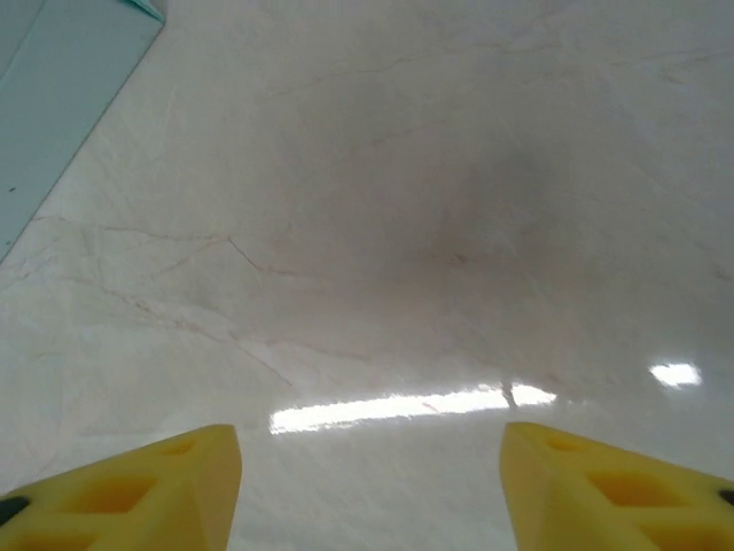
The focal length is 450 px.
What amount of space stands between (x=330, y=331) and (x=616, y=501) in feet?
0.309

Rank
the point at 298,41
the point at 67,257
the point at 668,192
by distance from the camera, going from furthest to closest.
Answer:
1. the point at 67,257
2. the point at 298,41
3. the point at 668,192

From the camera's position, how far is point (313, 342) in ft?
0.496

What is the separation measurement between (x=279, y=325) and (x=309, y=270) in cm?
2.3

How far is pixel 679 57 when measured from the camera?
107mm

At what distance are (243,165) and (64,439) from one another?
6.02 inches

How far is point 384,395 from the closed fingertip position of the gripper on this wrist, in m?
0.054

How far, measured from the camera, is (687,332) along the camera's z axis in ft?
0.382

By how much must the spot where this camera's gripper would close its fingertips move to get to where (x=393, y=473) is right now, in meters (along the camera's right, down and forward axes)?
(0.009, 0.031, 0.058)

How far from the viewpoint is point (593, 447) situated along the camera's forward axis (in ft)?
0.251

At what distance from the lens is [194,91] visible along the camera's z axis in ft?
0.486

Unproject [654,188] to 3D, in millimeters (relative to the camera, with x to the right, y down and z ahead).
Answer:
(74, -22, 113)

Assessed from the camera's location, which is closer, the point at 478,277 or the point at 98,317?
the point at 478,277

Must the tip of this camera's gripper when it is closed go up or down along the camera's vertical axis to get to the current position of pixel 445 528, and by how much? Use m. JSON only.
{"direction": "down", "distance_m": 0.048}

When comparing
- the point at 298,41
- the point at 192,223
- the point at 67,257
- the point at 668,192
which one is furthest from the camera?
the point at 67,257

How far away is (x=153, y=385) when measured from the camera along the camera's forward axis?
0.177 meters

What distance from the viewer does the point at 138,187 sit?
6.39 inches

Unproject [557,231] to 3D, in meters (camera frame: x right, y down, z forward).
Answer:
(0.053, -0.012, 0.122)

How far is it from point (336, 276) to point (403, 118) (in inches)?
2.03

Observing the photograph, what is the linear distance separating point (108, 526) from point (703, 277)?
0.444 feet

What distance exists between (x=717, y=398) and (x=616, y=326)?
3.1 cm

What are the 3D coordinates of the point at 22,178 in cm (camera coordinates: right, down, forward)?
(-12.7, -3.7, 16.6)

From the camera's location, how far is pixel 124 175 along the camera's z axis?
0.536ft

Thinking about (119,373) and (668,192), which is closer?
(668,192)

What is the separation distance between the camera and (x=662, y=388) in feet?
0.396

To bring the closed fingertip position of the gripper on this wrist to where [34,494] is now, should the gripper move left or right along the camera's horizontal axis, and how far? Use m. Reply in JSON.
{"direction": "left", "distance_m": 0.049}

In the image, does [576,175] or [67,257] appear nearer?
[576,175]
